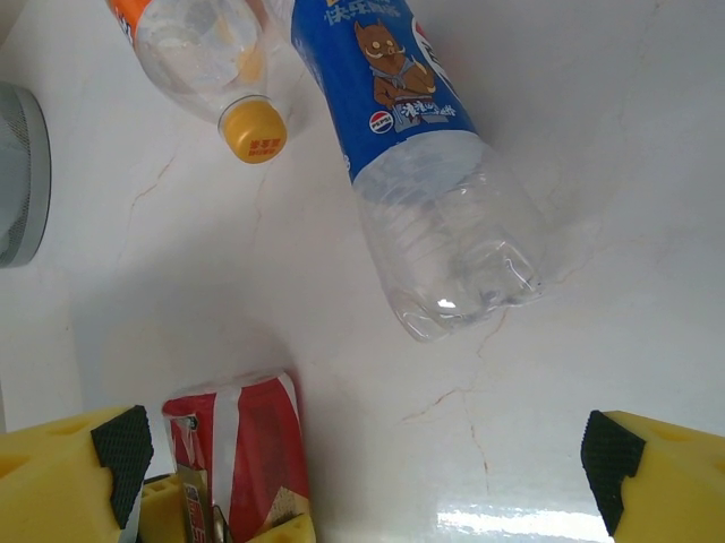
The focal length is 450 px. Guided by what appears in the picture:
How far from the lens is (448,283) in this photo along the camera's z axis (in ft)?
0.470

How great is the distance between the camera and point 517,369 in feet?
0.611

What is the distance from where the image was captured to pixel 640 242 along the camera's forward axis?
0.159 meters

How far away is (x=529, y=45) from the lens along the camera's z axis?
179mm

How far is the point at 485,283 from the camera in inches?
5.59

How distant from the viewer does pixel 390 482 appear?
0.226m

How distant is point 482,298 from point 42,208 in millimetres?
505

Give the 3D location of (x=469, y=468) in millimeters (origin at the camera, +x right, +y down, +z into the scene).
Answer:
(49, 89, 200)

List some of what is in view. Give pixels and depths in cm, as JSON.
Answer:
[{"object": "blue-labelled bottle", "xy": [419, 147], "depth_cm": 14.7}]

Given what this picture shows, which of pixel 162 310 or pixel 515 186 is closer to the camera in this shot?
pixel 515 186

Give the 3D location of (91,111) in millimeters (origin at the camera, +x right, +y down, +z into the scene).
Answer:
(-251, -149, 411)

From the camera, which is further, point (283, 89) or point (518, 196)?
point (283, 89)

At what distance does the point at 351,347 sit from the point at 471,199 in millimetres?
120

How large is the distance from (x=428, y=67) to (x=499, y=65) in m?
0.045

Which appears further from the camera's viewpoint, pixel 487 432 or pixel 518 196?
pixel 487 432

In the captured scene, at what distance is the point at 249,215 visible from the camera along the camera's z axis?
0.931 ft

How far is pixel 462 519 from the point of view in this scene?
20.3 cm
